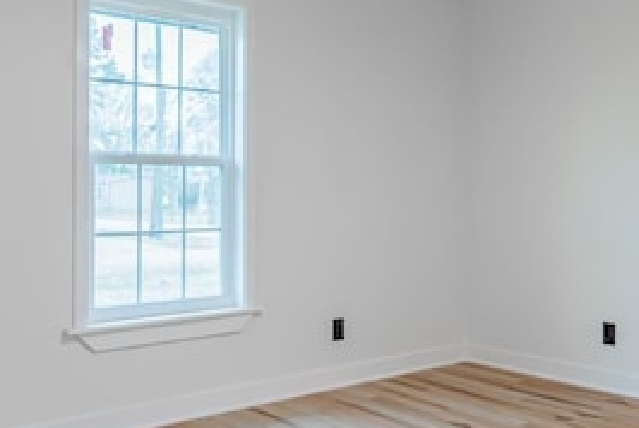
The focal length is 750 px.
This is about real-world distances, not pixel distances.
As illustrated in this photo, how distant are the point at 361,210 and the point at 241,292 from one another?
91cm

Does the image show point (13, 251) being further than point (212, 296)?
No

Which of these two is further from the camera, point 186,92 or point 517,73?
point 517,73

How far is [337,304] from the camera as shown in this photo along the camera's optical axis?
4.30 meters

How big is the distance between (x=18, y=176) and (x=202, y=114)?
3.14ft

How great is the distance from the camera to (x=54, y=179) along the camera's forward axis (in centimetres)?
336

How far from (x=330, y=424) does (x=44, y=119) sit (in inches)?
73.3

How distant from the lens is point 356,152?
4.37m

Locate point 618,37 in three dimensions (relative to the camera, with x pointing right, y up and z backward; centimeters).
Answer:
(166, 98, -402)

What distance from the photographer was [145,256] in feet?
12.1

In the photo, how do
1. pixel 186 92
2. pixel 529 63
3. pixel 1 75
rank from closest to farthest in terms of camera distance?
pixel 1 75, pixel 186 92, pixel 529 63

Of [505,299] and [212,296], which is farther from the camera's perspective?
[505,299]

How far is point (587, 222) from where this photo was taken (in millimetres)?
4178

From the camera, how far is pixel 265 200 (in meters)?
4.00

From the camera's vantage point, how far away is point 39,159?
131 inches

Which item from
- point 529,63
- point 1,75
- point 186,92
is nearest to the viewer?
point 1,75

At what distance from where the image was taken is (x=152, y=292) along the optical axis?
3707mm

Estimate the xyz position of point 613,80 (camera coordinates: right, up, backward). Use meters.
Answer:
(1.64, 0.74, -4.05)

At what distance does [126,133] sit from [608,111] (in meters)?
2.56

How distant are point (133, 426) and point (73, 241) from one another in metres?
0.88

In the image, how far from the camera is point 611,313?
4.04 metres

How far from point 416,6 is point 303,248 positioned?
5.61 ft

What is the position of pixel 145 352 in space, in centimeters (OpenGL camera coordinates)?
(-79, -64, -359)
